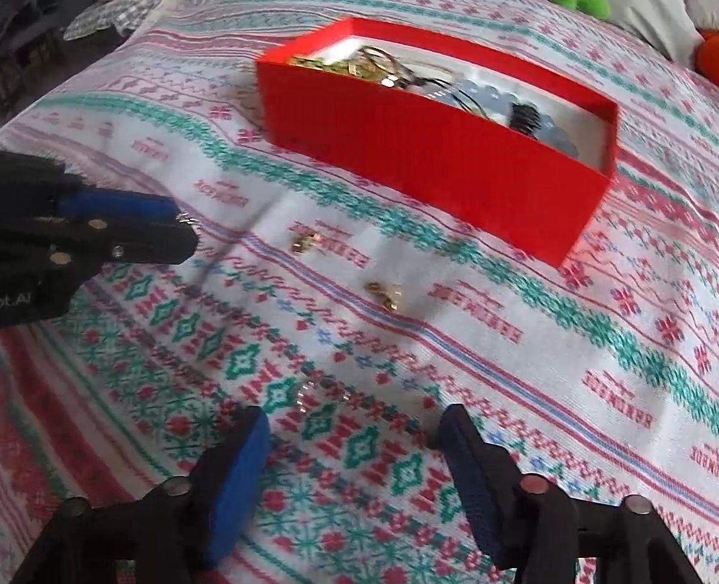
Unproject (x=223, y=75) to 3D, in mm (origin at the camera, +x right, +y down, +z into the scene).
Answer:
(-99, -162, 231)

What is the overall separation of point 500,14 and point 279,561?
47.1cm

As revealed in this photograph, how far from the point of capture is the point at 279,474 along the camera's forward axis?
0.106 metres

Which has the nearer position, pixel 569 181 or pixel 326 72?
pixel 569 181

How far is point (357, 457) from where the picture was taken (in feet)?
0.364

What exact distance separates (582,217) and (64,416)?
219 millimetres

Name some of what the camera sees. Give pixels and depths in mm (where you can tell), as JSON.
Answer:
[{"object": "small silver ring", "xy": [306, 397]}, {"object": "red box", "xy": [451, 170], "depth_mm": 153}]

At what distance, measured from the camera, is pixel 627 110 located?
0.802 feet

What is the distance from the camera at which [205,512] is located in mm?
64

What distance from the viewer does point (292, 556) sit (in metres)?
0.087

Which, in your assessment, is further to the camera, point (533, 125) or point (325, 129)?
point (325, 129)

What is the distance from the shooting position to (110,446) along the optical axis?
101mm

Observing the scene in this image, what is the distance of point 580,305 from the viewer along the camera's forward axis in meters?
0.142

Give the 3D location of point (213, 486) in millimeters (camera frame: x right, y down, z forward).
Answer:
(-33, 43, 71)

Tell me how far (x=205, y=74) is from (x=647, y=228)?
0.318 meters

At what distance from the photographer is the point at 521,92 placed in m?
0.173

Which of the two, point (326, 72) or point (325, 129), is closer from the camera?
point (326, 72)

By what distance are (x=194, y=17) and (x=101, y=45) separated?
58.9cm
